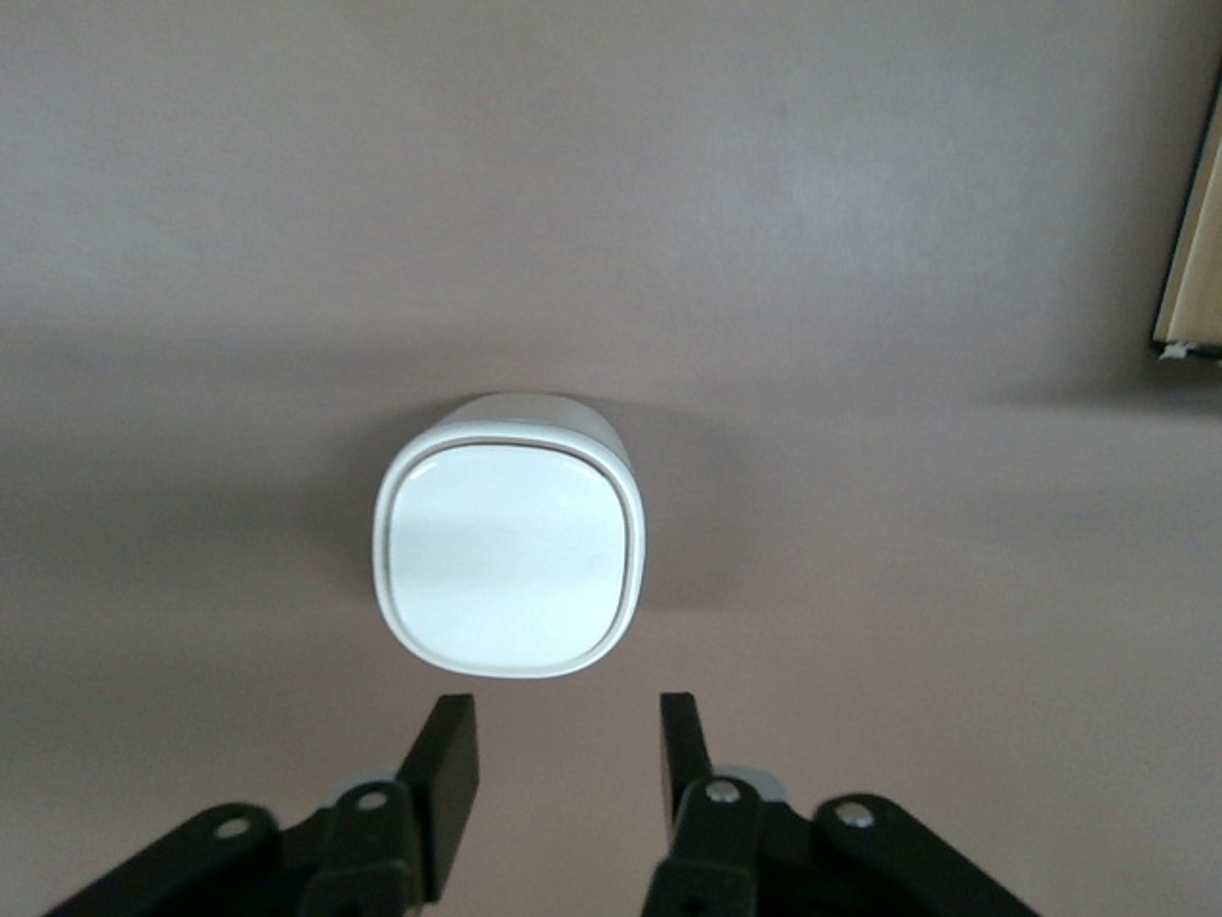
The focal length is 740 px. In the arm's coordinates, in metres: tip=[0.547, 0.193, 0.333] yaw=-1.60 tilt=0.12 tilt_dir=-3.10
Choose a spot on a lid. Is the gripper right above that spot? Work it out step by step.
Lid: at (506, 558)
Spot straight below the gripper: (596, 467)
Offset right in the picture ≈ -0.046 m
Offset up in the picture ≈ -0.044 m
Picture right, in the arm's axes = (cos(yaw), sin(yaw)) = (cos(-1.60), sin(-1.60)) = (-0.029, -1.000)
Picture up, in the arm's axes = (-sin(yaw), cos(yaw)) = (1.000, -0.029)
Move = offset right · picture right + offset up · picture up = -0.046 · (-0.029, -1.000) + (-0.044) · (1.000, -0.029) = (-0.043, 0.047) m
New position = tip + move = (0.547, 0.193) + (-0.043, 0.047) = (0.504, 0.240) m
Length of the move = √((-0.043)² + 0.047²) = 0.064 m
Lined up (within 0.02 m)? 0.064 ≥ 0.02, so no
